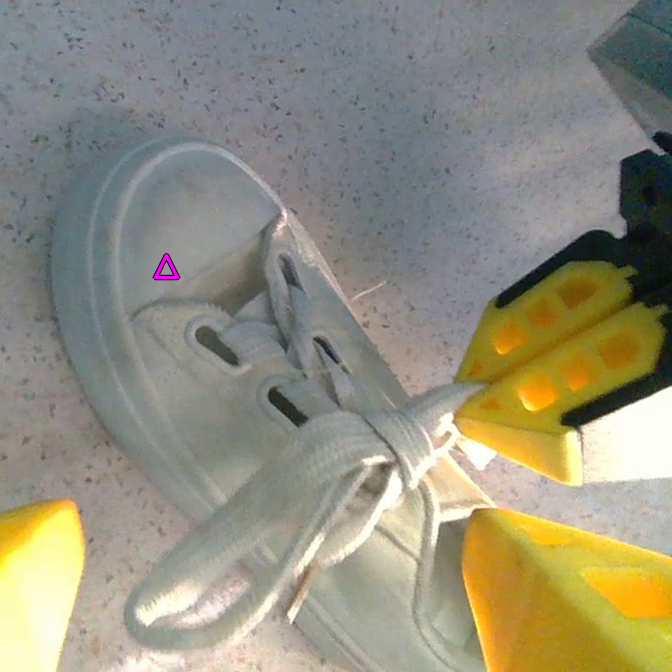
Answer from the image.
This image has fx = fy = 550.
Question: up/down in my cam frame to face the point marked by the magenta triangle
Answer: up

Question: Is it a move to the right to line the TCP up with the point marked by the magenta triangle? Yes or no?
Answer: no

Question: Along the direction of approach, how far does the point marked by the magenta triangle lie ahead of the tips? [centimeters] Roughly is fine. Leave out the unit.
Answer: 10

